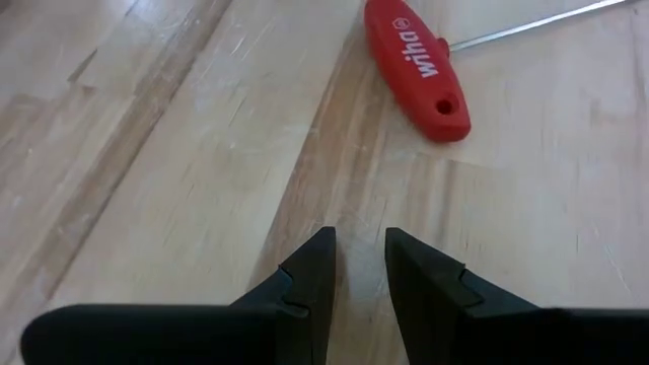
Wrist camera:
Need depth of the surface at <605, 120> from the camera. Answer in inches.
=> 4.9 inches
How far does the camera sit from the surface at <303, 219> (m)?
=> 0.122 meters
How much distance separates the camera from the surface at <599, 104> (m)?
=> 0.127 meters
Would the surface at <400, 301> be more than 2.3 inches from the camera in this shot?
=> Yes
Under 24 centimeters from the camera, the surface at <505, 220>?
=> Yes
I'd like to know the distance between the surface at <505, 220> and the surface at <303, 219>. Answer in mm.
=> 71 millimeters
